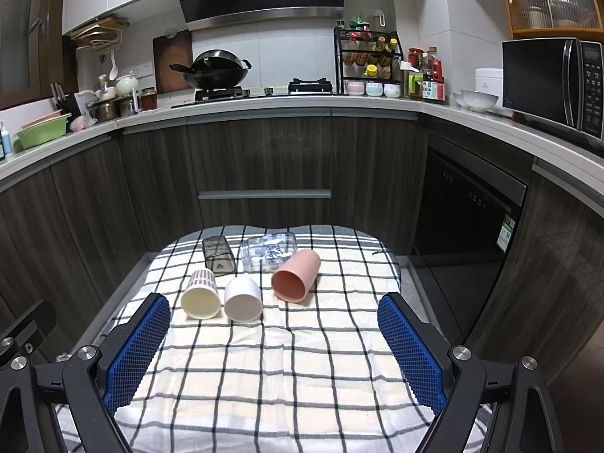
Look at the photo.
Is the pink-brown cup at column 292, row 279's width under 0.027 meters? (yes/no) no
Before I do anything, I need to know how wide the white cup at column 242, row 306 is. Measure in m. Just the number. 0.062
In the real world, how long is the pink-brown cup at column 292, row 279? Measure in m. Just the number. 0.119
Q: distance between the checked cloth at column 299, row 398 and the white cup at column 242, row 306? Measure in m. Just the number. 0.191
